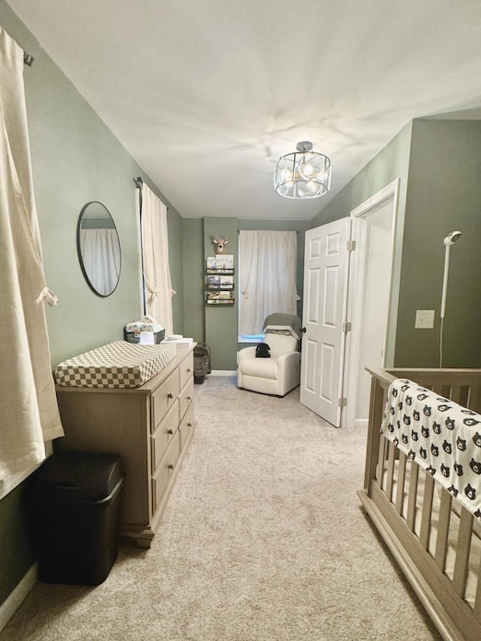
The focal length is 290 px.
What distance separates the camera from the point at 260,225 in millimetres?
4621

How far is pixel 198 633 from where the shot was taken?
101cm

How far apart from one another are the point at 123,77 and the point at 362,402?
3069 mm

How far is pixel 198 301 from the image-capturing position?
15.0 feet

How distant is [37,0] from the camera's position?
4.07 ft

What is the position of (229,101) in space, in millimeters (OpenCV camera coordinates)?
(-59, -1241, 1797)

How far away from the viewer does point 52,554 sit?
1193mm

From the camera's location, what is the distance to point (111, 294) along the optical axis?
2062 mm

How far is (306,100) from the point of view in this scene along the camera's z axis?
5.82 ft

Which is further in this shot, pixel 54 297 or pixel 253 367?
pixel 253 367

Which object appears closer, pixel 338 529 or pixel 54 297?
pixel 54 297

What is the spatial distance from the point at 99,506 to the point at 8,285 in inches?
36.5

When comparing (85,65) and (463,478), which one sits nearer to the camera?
(463,478)

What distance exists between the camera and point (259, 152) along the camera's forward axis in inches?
95.4

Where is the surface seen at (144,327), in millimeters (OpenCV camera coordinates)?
(-760, 73, 2331)

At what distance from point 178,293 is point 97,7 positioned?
3.16 m

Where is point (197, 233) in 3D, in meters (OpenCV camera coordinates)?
(-0.64, -1.27, 4.52)

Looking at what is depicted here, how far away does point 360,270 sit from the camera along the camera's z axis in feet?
9.13

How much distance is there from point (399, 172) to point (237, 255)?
2.72 meters

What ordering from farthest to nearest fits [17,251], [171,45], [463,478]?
1. [171,45]
2. [17,251]
3. [463,478]

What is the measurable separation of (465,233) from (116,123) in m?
2.44

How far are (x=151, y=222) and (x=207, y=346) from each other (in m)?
2.15

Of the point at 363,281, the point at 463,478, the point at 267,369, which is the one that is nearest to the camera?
the point at 463,478
